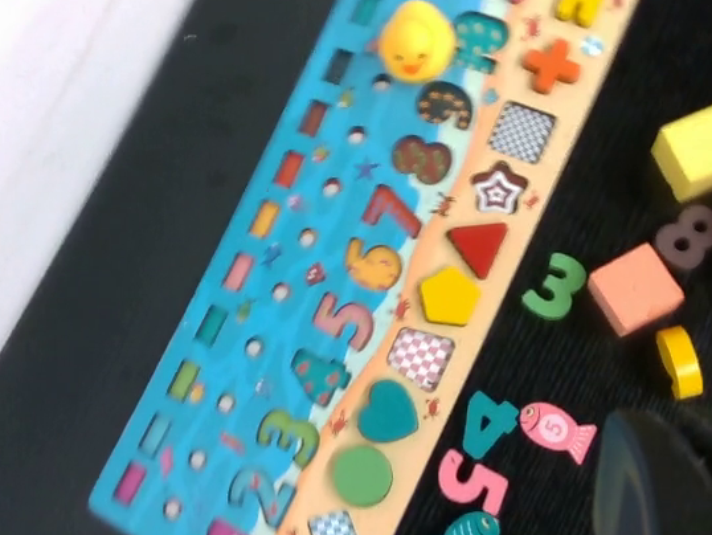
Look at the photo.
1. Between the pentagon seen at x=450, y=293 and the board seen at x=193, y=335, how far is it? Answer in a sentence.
It comes to 0.166 metres.
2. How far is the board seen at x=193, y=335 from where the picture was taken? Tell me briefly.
Approximately 0.515 metres.
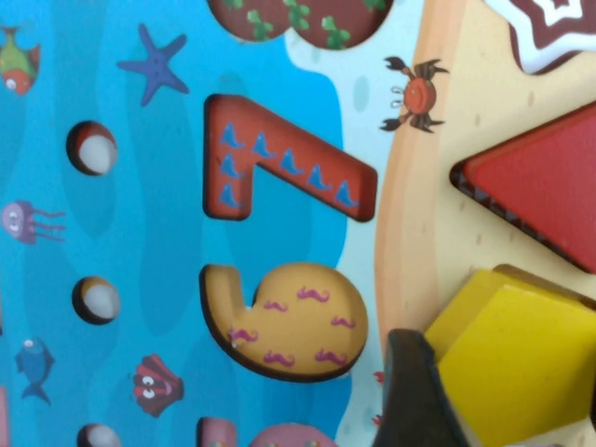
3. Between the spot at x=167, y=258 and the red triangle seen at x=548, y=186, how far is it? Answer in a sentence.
It comes to 0.081 metres.
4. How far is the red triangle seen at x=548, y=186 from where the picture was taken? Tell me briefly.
Approximately 0.108 metres.
